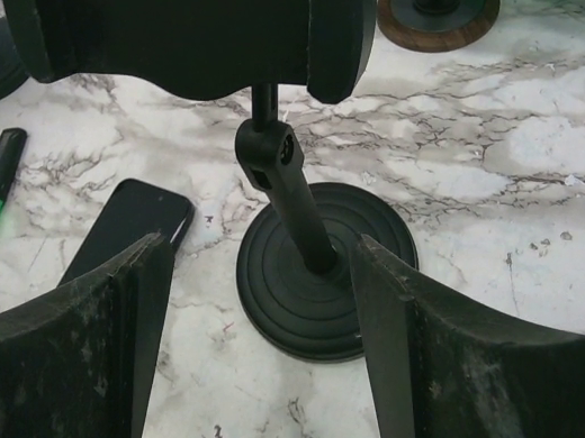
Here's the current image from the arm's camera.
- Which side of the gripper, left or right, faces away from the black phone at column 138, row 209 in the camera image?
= right
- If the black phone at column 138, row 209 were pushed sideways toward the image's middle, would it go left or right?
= right
